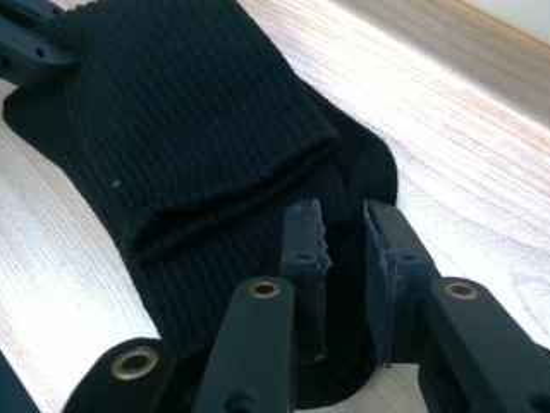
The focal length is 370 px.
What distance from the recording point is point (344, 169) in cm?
10.6

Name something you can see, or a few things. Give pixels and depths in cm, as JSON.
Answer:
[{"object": "cloth", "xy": [183, 110], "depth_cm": 11.9}]

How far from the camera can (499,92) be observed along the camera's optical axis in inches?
4.72

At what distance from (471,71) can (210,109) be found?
90 mm

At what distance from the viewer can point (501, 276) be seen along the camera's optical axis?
105 millimetres

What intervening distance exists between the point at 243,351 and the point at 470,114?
0.365 feet

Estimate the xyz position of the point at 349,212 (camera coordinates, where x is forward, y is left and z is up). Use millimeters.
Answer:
(102, -21, -2)

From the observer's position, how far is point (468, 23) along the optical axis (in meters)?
0.130

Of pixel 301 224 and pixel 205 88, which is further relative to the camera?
pixel 205 88

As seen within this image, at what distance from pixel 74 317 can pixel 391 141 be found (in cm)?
12.9

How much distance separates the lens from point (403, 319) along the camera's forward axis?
0.214 ft

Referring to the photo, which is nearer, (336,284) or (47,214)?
(336,284)

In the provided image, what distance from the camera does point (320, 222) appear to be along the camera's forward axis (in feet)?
0.277

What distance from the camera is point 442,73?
0.127m

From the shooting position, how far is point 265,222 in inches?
4.19

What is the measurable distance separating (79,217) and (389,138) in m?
0.121

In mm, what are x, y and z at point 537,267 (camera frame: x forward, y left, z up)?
(103, -77, -18)

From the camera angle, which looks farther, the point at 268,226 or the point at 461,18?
the point at 461,18
